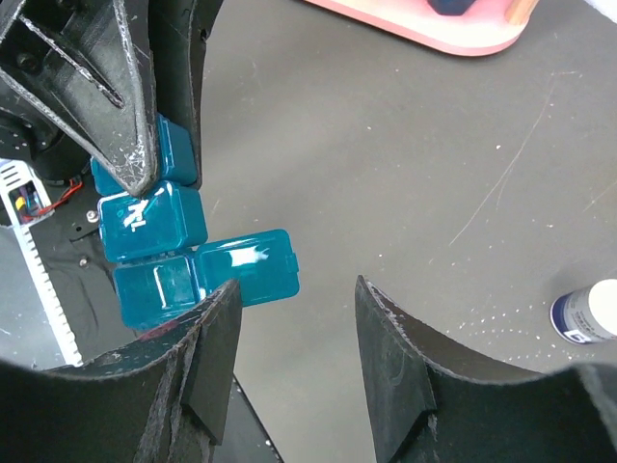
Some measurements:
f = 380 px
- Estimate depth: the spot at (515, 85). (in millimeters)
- 502 millimeters.
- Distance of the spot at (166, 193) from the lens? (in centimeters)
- 15.2 centimeters.
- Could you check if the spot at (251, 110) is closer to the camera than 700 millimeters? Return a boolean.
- True
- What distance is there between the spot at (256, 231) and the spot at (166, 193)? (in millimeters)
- 270 millimeters.
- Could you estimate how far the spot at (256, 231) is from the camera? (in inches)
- 16.6 inches.
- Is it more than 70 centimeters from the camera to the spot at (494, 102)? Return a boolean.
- False
